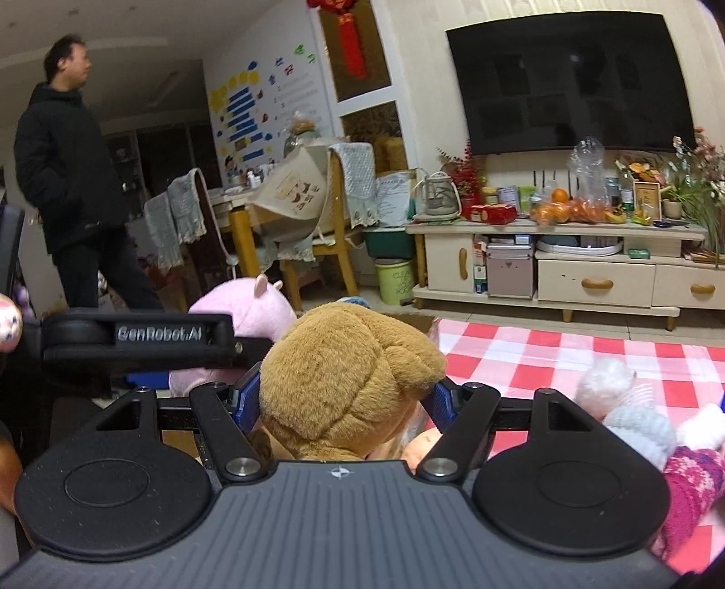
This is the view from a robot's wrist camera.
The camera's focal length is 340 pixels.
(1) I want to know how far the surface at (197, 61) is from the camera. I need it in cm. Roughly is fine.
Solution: I'd estimate 238 centimeters.
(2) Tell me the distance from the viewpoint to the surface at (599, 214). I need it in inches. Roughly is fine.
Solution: Looks like 37 inches.
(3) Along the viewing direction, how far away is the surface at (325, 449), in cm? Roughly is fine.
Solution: Looks like 11 centimeters.
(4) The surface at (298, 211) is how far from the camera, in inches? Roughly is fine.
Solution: Maybe 59 inches.
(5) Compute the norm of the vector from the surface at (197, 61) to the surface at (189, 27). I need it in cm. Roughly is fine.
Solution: My estimate is 59 centimeters.
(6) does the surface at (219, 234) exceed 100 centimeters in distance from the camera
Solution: yep
